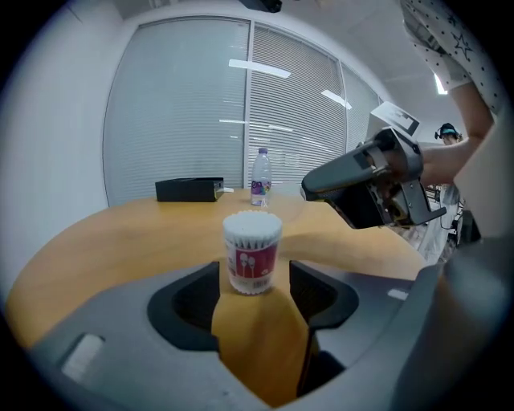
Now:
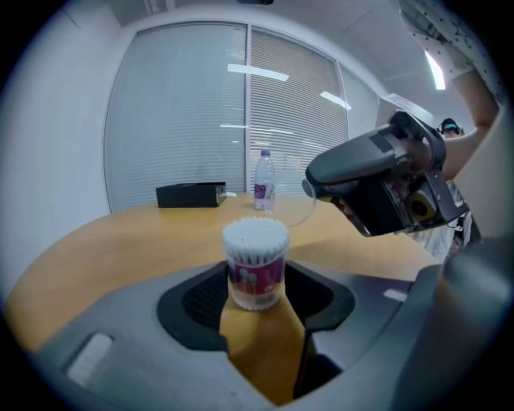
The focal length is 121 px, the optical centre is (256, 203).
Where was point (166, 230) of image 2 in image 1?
[166, 223]
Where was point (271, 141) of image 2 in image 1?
[270, 138]
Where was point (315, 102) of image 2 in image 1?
[315, 101]
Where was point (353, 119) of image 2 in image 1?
[353, 118]
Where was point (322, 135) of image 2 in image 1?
[321, 133]
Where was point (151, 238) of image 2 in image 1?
[151, 230]
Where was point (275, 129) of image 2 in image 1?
[274, 126]
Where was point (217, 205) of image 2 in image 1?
[214, 199]
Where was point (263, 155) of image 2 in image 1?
[260, 152]
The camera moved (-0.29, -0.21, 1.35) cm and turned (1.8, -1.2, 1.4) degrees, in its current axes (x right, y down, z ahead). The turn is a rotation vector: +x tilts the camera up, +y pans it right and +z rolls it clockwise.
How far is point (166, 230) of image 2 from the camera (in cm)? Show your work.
Same point in image 1: (166, 223)
Lens distortion: too large to triangulate
Depth ≈ 24.0 cm
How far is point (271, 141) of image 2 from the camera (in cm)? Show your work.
Same point in image 1: (270, 138)
Lens distortion: small
Corrected for the turn = (270, 138) rotated by (-1.8, 1.2, -1.4) degrees = (271, 142)
Shift in y = 142 - 141 = 1 px, too small to triangulate
Depth ≈ 84.4 cm
